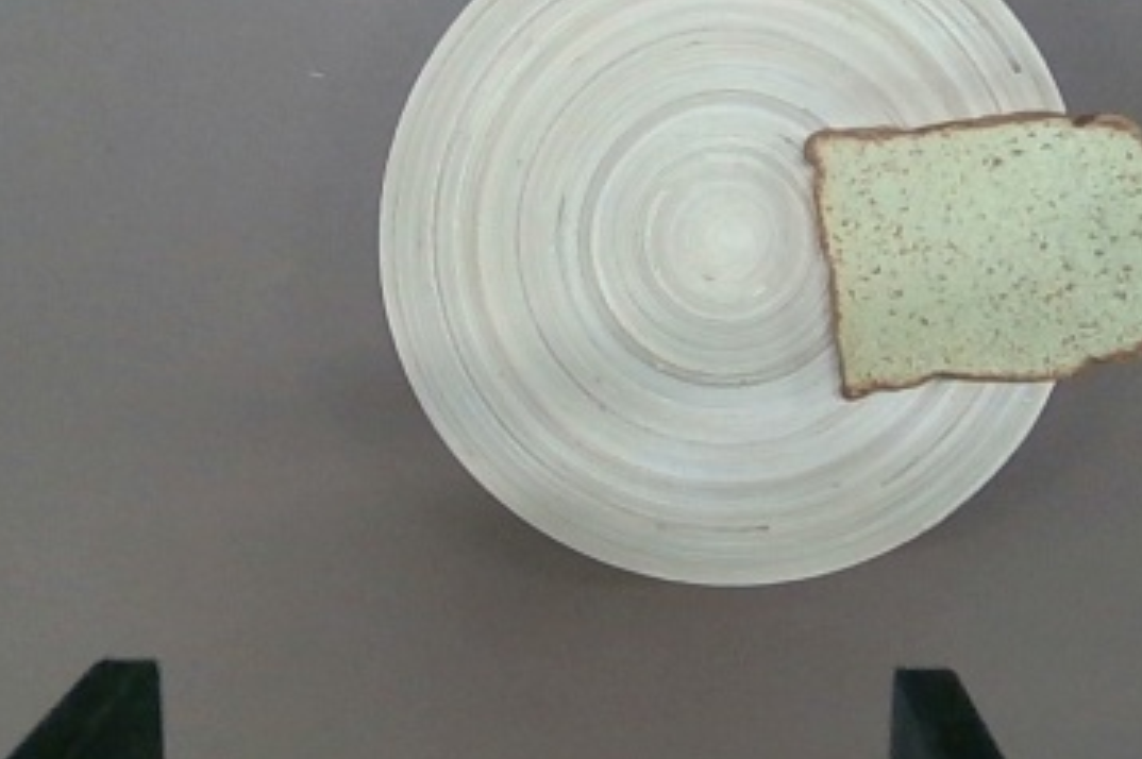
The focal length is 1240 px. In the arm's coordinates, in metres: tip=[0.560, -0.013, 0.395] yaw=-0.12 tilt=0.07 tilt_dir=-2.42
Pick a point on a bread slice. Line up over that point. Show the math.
Bread slice: at (1006, 243)
Spot straight below the gripper: (627, 242)
Offset right in the image ≈ 0.155 m
Offset up in the image ≈ 0.005 m
Image right, in the arm's axes = (cos(yaw), sin(yaw)) = (cos(-0.12), sin(-0.12)) = (0.993, -0.120)
Image up, in the arm's axes = (-sin(yaw), cos(yaw)) = (0.120, 0.993)
Move = offset right * image right + offset up * image up = 0.155 * (0.993, -0.120) + 0.005 * (0.120, 0.993) = (0.155, -0.014) m
New position = tip + move = (0.560, -0.013) + (0.155, -0.014) = (0.715, -0.027) m
Distance to move = sqrt(0.155^2 + (-0.014)^2) = 0.156 m
Lined up before the move (within 0.02 m)? 0.156 >= 0.02, so no
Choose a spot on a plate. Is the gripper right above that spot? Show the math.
Plate: at (604, 272)
Spot straight below the gripper: (627, 242)
Offset right in the image ≈ -0.010 m
Offset up in the image ≈ -0.013 m
Image right, in the arm's axes = (cos(yaw), sin(yaw)) = (cos(-0.12), sin(-0.12)) = (0.993, -0.120)
Image up, in the arm's axes = (-sin(yaw), cos(yaw)) = (0.120, 0.993)
Move = offset right * image right + offset up * image up = -0.010 * (0.993, -0.120) + (-0.013) * (0.120, 0.993) = (-0.011, -0.012) m
New position = tip + move = (0.560, -0.013) + (-0.011, -0.012) = (0.549, -0.025) m
Distance to move = sqrt((-0.011)^2 + (-0.012)^2) = 0.016 m
Lined up (within 0.02 m)? 0.016 < 0.02, so yes
